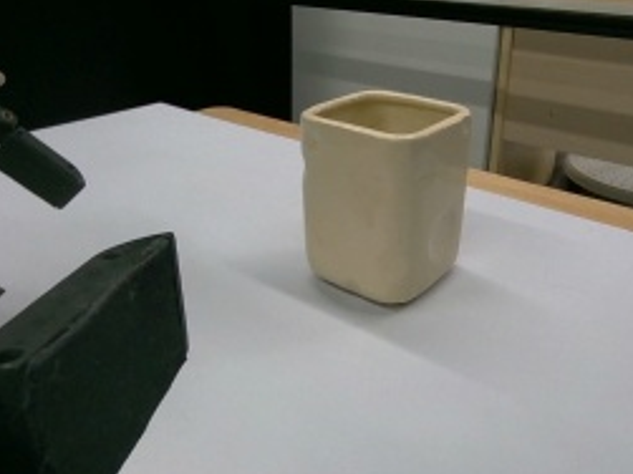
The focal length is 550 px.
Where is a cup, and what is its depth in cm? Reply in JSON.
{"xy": [384, 197], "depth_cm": 28.6}
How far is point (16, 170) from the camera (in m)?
0.272
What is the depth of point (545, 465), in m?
0.224
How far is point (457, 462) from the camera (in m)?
0.224
